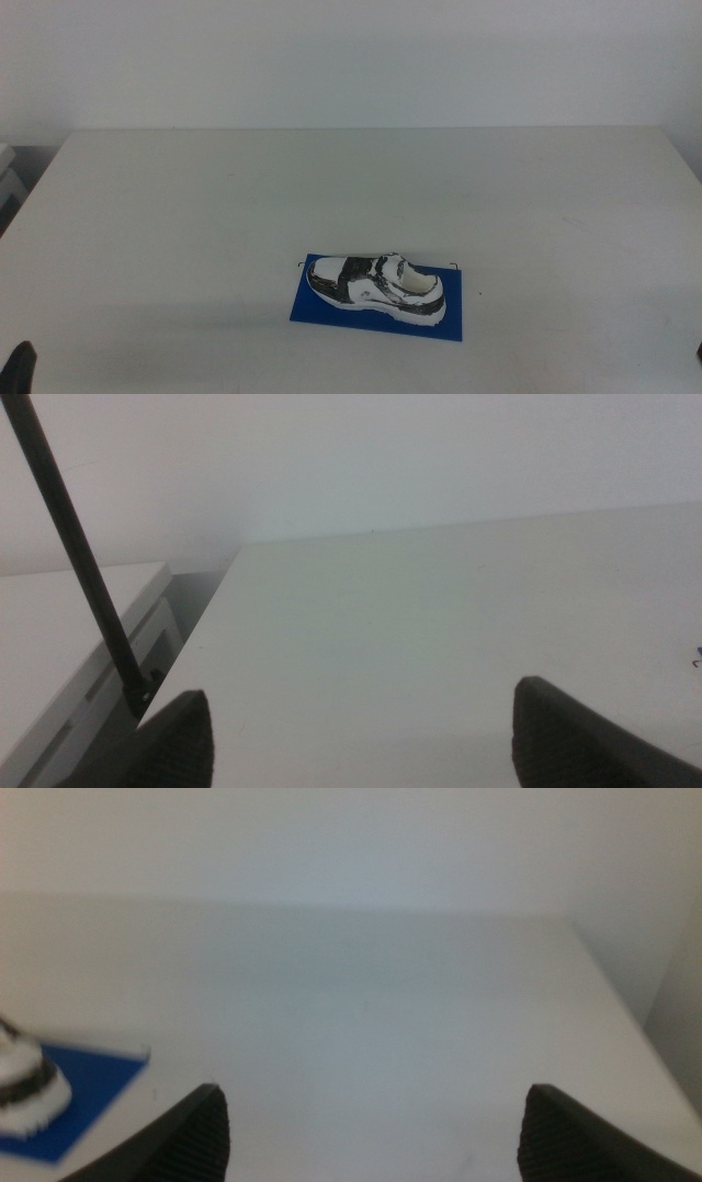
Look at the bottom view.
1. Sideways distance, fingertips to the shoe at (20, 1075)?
Just about 21.2 centimeters left.
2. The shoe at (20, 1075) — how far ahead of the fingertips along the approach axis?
Close to 16.8 centimeters.
